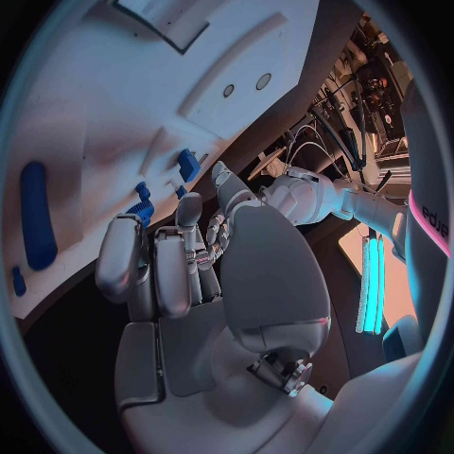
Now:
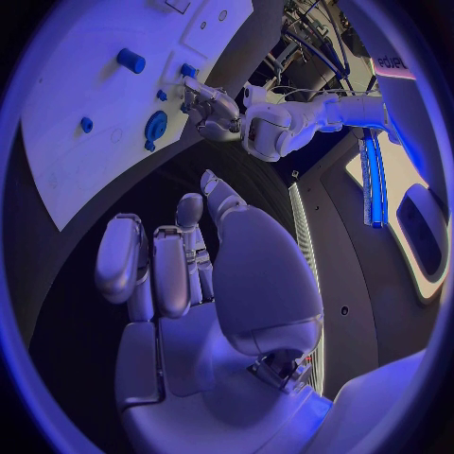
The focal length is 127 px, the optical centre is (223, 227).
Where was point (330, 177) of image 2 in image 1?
[322, 249]
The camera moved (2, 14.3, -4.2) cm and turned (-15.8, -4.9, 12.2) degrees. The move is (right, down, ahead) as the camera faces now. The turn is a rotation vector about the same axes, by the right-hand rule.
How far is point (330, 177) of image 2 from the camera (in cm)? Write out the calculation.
In image 1: (322, 249)
Lens distortion: too large to triangulate
Depth ≈ 182.0 cm
